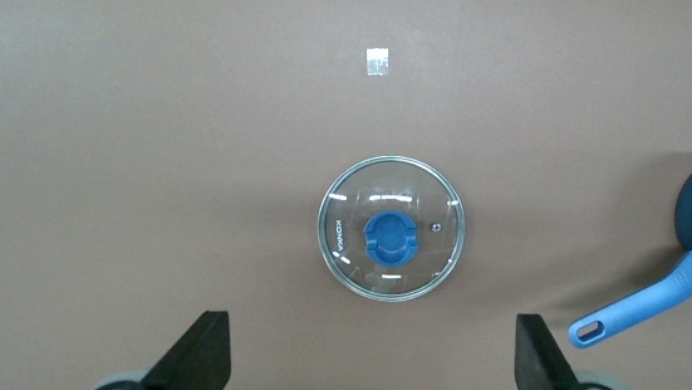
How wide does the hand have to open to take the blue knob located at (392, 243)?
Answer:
57mm
